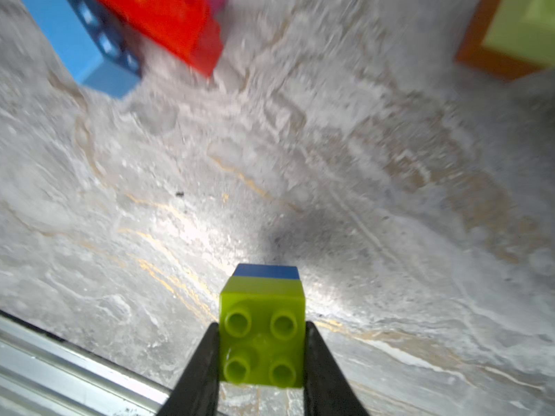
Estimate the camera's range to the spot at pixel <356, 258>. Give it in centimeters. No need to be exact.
15 cm

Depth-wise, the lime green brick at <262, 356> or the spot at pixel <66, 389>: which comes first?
the lime green brick at <262, 356>

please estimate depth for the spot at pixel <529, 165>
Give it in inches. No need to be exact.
5 in

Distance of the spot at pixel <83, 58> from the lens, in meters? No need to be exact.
0.11 m

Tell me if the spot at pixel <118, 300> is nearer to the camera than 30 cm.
yes

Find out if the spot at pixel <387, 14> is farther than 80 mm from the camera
yes

